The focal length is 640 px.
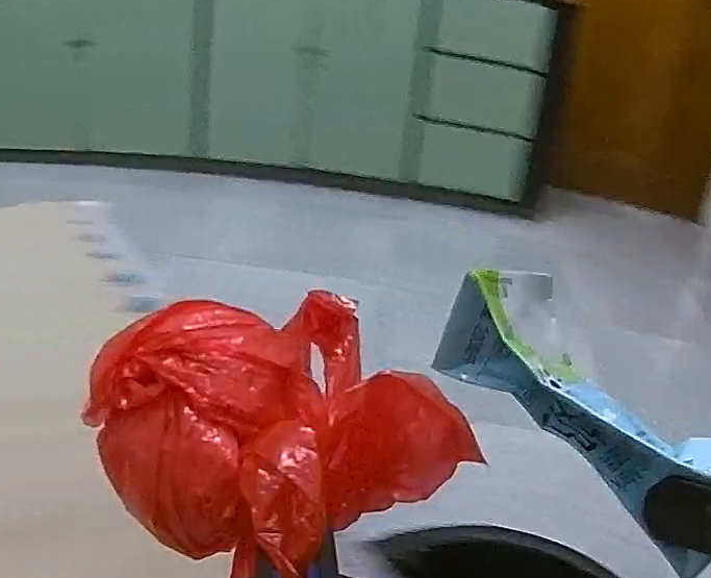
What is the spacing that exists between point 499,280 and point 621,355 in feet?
4.496

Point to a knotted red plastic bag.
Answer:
(228, 437)

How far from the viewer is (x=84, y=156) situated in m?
2.209

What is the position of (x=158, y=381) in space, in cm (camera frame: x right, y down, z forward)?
(-3.9, 1.8, 12.2)

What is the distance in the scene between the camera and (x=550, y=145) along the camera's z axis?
6.727 ft

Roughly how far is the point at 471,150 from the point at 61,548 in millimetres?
2024

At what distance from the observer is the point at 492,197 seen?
7.062ft

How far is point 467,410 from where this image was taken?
3.836 feet

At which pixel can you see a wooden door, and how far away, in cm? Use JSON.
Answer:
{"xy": [657, 16], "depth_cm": 226.2}

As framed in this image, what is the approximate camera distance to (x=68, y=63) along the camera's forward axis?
2049 mm

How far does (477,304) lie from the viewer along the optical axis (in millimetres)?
201

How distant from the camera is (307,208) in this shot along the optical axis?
1.992 metres

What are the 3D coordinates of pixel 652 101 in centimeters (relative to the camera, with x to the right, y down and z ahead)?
(125.9, -81.7, 242.4)

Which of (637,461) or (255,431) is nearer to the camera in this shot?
(255,431)

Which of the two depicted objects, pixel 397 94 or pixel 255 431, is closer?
pixel 255 431

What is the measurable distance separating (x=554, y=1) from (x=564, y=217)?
2.616 ft

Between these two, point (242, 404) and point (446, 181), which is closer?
point (242, 404)

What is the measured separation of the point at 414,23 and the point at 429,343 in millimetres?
1114

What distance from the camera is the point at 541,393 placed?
182 mm
